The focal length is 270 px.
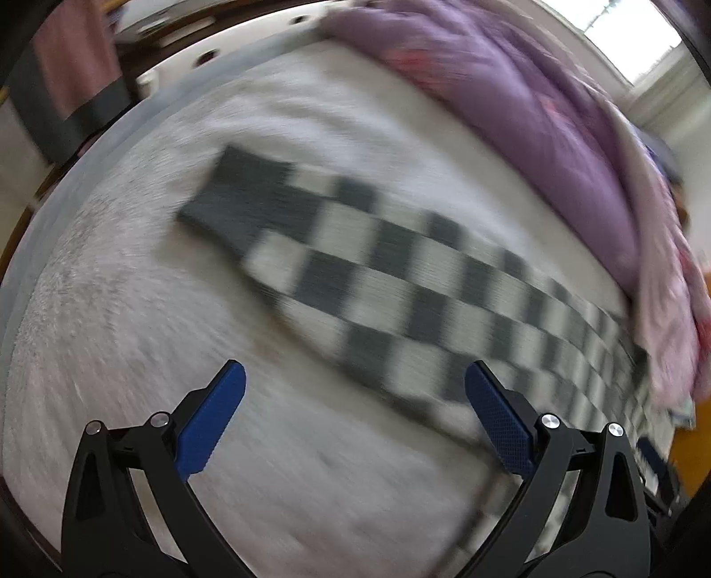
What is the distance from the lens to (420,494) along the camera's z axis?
7.57 inches

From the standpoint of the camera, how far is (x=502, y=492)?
20.1 centimetres

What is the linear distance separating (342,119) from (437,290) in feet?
0.70

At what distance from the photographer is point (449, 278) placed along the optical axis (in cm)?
25.0

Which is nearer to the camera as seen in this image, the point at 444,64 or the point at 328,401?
the point at 328,401

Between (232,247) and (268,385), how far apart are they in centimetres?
11.0

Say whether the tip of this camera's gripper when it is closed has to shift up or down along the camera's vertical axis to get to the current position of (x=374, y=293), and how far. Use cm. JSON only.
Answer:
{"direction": "up", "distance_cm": 2.9}

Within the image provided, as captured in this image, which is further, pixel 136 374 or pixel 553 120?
pixel 553 120

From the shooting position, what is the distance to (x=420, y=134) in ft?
0.99

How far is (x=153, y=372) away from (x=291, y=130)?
0.852 ft

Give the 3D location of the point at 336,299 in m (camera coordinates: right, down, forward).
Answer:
(-0.016, 0.010, 0.215)

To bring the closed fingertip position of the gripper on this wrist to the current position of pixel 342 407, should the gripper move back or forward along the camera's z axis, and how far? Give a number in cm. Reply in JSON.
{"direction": "forward", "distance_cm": 6.9}

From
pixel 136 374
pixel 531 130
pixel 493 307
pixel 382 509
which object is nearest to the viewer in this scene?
pixel 136 374

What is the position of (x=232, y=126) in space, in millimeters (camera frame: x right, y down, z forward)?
(-129, -167, 227)

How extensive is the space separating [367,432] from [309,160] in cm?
25.1

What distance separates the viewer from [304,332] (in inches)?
8.02

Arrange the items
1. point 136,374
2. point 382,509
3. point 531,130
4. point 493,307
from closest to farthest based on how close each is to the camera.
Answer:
point 136,374
point 382,509
point 493,307
point 531,130

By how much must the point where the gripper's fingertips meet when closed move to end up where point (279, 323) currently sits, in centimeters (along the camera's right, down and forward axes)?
(-5.8, -0.6, 7.1)

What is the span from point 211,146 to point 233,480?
0.980 ft

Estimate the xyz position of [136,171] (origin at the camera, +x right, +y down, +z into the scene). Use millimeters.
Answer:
(-218, -114, 185)

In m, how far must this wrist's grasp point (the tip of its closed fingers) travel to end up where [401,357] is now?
0.10

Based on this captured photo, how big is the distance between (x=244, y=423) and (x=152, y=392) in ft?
0.26

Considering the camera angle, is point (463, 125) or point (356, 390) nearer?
point (356, 390)

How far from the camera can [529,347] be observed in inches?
10.13

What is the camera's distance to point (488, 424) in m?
0.09

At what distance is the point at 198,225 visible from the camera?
0.19 meters

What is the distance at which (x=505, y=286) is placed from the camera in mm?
269
